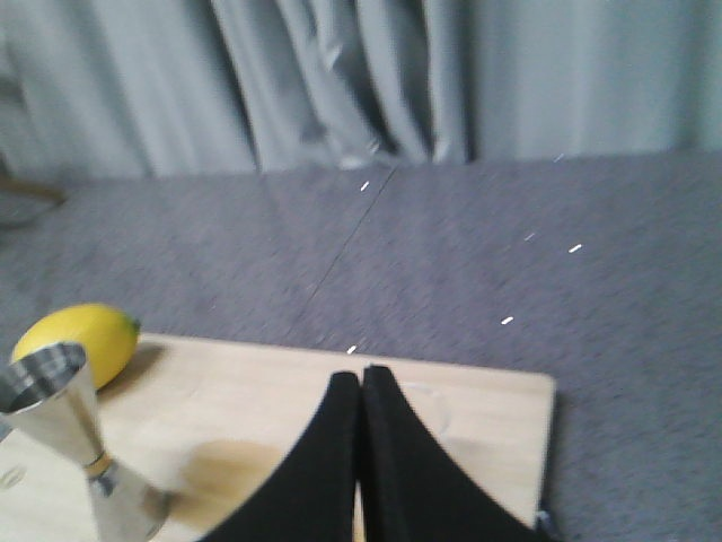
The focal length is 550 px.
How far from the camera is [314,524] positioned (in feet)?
0.209

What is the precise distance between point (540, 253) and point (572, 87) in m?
0.195

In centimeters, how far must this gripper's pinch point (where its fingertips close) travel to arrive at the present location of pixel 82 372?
20.6

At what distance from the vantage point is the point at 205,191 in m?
0.756

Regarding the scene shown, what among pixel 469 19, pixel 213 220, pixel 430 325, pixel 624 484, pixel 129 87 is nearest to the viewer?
pixel 624 484

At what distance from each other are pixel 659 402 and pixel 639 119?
0.332m

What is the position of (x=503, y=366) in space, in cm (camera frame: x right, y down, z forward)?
(9.6, 7.4, 38.3)

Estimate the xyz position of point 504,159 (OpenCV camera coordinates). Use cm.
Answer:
(16.1, -11.5, 63.8)

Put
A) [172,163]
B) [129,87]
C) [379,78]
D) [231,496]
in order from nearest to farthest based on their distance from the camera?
[231,496]
[379,78]
[129,87]
[172,163]

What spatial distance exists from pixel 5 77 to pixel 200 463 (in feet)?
2.385

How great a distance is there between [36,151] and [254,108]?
0.423 meters

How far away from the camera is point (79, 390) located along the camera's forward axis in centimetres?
26.8

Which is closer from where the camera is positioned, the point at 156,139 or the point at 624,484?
the point at 624,484

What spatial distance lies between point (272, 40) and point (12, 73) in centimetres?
42.4

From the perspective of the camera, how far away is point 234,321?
498 millimetres

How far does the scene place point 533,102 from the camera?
597 millimetres

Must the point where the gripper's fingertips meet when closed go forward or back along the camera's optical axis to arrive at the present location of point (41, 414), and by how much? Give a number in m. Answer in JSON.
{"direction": "forward", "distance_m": 0.143}

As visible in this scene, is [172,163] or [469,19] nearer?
[469,19]

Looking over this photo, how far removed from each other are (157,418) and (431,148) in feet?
1.401

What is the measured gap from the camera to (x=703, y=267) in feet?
1.384

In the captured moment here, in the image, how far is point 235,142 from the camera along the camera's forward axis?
750 millimetres

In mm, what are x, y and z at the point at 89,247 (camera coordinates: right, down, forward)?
(-343, -14, 692)

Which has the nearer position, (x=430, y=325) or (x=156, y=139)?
(x=430, y=325)

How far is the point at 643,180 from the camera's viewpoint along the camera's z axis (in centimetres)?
53.7

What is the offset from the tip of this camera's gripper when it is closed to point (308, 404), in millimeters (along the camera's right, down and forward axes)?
(-39, 65, 252)

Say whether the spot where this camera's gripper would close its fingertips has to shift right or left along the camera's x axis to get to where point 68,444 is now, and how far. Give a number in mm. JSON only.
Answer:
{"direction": "left", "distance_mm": 149}

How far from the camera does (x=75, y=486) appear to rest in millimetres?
358
